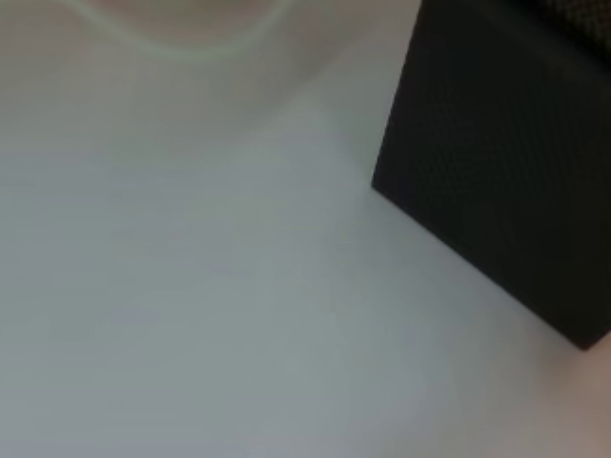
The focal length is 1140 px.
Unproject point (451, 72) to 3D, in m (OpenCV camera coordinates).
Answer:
(0.030, -0.032, 0.238)

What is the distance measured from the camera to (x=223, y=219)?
0.302 m

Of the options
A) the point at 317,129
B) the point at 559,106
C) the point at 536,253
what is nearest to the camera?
the point at 559,106

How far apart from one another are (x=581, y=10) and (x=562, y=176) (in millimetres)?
86

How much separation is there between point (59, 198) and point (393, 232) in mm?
89

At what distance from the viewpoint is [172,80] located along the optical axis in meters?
0.316

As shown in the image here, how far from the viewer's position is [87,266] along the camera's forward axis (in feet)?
0.968

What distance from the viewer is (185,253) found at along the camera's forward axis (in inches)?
11.73

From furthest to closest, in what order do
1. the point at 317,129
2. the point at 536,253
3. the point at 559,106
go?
the point at 317,129, the point at 536,253, the point at 559,106

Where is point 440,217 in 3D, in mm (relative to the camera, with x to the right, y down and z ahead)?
(34, -3, 294)

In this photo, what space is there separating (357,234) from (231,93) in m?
0.053

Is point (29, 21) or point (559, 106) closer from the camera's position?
point (559, 106)

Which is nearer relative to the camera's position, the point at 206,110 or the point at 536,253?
the point at 536,253

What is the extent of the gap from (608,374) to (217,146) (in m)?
0.118

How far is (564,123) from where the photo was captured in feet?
0.738

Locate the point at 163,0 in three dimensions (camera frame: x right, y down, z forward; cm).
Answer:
(-4.0, -6.4, 32.4)

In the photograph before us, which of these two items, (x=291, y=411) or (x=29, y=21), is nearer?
(x=291, y=411)

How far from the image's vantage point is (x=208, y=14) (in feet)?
1.062

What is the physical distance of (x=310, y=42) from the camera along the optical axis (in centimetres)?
32.3

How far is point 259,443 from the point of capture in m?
0.281

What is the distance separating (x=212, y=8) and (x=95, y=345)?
4.03 inches

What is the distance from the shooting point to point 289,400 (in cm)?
28.6
